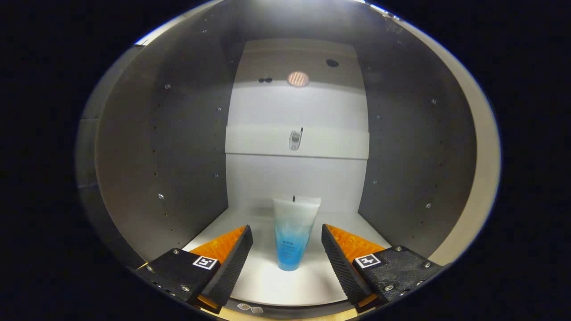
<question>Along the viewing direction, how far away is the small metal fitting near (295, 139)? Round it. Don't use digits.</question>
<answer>thirty-one centimetres</answer>
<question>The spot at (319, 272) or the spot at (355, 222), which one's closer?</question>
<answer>the spot at (319, 272)</answer>
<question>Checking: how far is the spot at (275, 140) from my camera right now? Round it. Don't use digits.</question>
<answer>thirty-one centimetres</answer>
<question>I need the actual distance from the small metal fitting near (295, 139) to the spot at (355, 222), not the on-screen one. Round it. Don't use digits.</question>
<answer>twenty-six centimetres</answer>
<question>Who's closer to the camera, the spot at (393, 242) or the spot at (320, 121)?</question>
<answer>the spot at (393, 242)</answer>
